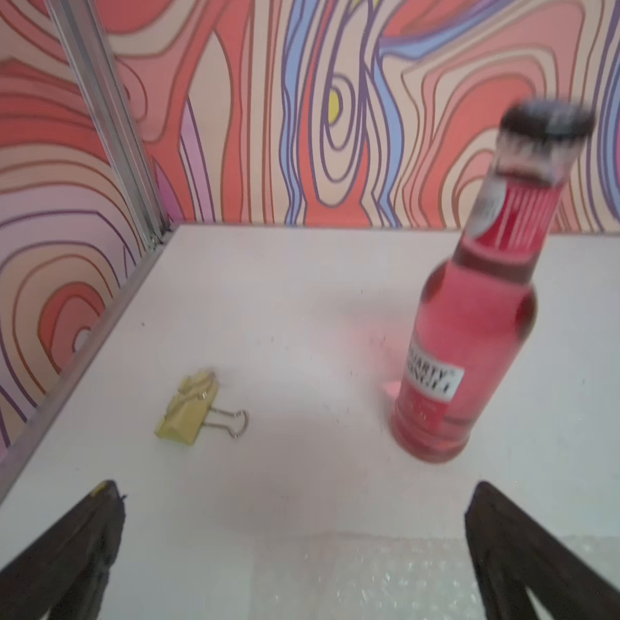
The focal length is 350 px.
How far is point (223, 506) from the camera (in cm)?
24.1
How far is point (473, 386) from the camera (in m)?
0.185
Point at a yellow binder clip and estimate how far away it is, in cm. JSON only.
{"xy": [189, 407], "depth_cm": 27.8}
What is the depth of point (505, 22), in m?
0.336
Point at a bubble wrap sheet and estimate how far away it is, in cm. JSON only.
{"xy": [330, 575], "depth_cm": 20.9}
